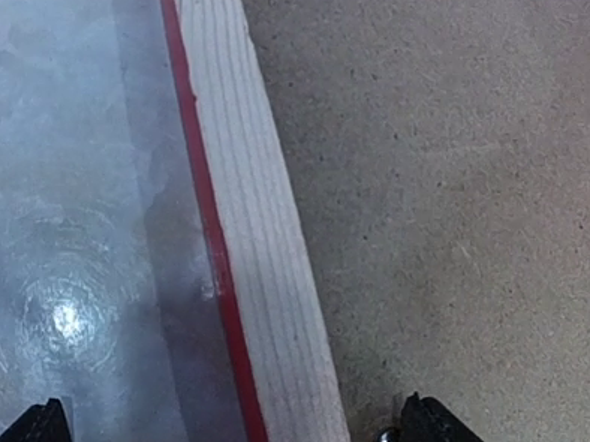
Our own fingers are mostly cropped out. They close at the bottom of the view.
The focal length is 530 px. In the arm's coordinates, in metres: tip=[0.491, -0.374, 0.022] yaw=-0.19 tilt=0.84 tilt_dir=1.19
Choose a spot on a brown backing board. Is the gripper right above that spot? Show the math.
Brown backing board: pixel (499, 177)
Where the gripper would land: (222, 425)
Offset right in the picture ~ 0.070 m
Offset up in the picture ~ 0.054 m
Picture right, in the arm's axes = (cos(yaw), sin(yaw)) = (cos(-0.19), sin(-0.19)) = (0.982, -0.189)
Picture up, in the arm's axes = (-sin(yaw), cos(yaw)) = (0.189, 0.982)
Move = offset right * picture right + offset up * picture up = 0.070 * (0.982, -0.189) + 0.054 * (0.189, 0.982) = (0.079, 0.040) m
Target = tip + move = (0.491, -0.374) + (0.079, 0.040) = (0.570, -0.334) m
Length of the move = sqrt(0.079**2 + 0.040**2) = 0.089 m
Lined up (within 0.02 m)? 0.089 >= 0.02, so no
